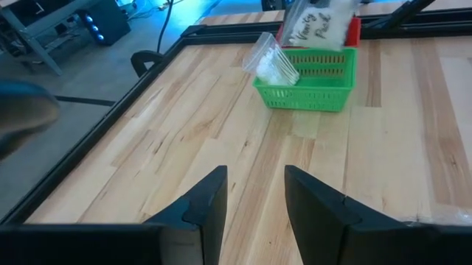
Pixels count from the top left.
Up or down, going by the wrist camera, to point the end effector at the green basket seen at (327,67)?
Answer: up
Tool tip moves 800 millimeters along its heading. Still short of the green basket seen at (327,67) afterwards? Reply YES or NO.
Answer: NO
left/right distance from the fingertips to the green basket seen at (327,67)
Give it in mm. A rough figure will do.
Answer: right: 151 millimeters
